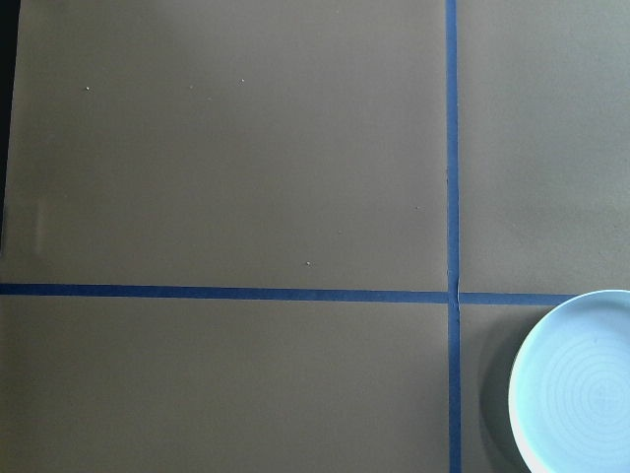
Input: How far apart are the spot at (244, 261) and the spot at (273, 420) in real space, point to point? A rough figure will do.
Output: About 14 cm.
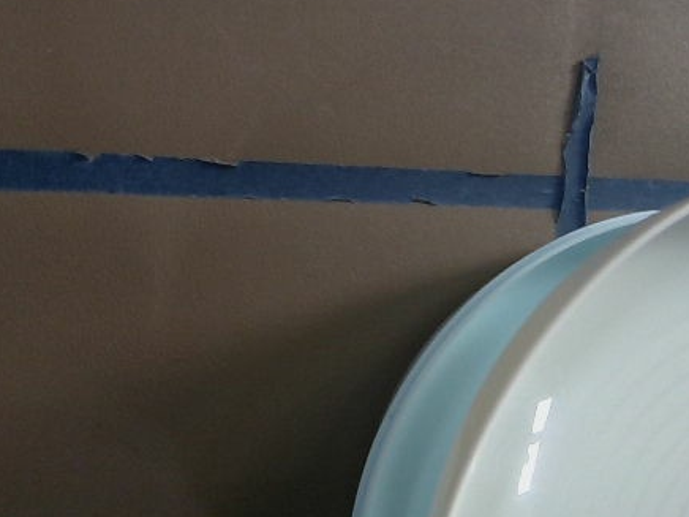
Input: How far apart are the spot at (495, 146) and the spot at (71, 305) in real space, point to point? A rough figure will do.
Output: About 12 cm.
